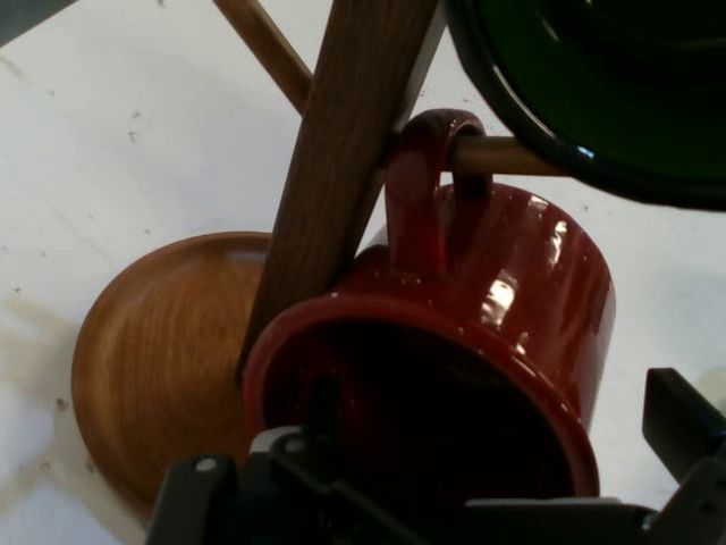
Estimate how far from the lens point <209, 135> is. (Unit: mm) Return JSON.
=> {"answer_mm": 392}
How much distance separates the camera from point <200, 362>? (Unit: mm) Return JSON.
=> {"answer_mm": 279}
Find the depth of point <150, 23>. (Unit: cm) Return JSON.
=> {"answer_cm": 45.3}
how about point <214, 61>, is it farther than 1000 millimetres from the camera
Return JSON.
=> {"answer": false}
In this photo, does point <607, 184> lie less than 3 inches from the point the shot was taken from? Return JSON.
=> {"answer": false}
